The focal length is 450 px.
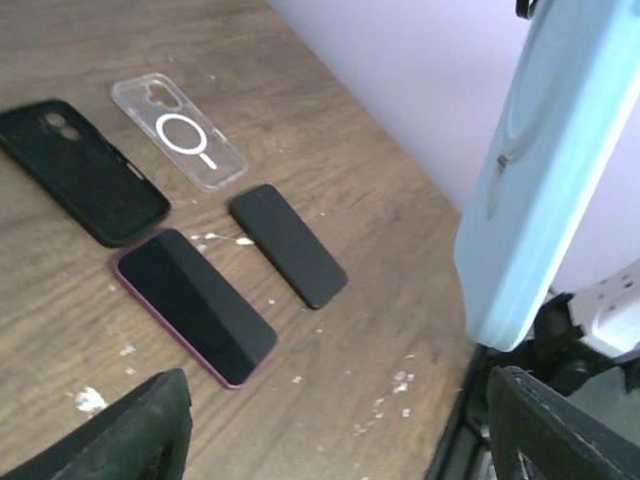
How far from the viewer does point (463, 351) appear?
0.564 m

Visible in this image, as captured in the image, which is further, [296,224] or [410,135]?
[410,135]

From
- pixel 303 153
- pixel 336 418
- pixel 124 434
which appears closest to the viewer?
pixel 124 434

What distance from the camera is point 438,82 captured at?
0.744 m

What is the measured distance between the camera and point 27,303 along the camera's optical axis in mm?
321

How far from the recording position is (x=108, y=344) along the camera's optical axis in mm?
335

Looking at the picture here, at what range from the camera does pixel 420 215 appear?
0.683 metres

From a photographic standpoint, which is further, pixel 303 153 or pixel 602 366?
pixel 303 153

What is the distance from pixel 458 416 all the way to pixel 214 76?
0.515 m

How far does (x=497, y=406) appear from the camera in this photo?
8.8cm

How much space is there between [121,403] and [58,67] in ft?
1.585

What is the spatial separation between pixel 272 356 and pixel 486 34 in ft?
1.939

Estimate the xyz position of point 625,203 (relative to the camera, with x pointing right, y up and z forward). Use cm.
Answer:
(48.3, 5.8, 67.7)

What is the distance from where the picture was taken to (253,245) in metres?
0.466

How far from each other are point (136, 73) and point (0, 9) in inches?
5.18

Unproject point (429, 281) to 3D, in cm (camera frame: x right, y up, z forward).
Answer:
(15.1, -5.7, 60.6)

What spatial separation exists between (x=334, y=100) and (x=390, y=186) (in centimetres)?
17.6

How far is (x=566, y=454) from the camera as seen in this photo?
6.2cm

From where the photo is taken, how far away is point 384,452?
1.373 feet

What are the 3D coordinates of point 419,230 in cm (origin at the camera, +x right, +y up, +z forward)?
(14.9, 1.4, 65.9)

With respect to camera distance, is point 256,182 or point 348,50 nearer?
point 256,182

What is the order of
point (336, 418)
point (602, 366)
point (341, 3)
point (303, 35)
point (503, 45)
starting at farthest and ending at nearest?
point (303, 35)
point (341, 3)
point (503, 45)
point (602, 366)
point (336, 418)

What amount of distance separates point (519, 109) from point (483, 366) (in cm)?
50.0
